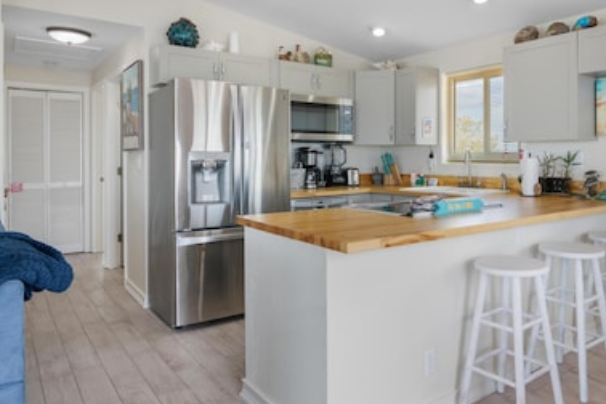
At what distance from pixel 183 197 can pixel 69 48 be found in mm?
2434

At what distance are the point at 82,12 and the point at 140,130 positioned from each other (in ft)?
3.33

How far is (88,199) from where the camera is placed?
6.50m

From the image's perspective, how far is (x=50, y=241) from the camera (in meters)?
6.43

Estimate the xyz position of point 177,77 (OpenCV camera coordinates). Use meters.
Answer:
(-0.94, -0.97, 3.83)

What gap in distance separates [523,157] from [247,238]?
2.29 meters

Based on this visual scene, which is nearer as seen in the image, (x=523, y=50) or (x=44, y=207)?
(x=523, y=50)

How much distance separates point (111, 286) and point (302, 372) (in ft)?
11.3

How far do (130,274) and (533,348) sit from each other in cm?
369

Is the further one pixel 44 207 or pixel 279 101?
pixel 44 207

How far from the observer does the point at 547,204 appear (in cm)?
288

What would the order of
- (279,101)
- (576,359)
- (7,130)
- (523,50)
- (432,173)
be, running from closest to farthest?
1. (576,359)
2. (523,50)
3. (279,101)
4. (432,173)
5. (7,130)

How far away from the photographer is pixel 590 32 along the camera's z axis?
9.75 feet

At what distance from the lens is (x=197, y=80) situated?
3.69 meters

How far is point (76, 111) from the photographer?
6339mm

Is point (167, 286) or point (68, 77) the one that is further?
point (68, 77)

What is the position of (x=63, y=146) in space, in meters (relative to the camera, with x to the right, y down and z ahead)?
(-2.83, -0.70, 6.30)

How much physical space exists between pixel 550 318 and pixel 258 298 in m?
1.78

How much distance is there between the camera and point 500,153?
13.6 feet

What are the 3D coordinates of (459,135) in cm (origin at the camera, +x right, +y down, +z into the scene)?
(156, -66, 458)

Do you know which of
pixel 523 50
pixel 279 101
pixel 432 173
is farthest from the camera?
pixel 432 173

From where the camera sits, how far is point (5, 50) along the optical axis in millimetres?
5174

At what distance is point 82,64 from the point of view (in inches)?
232
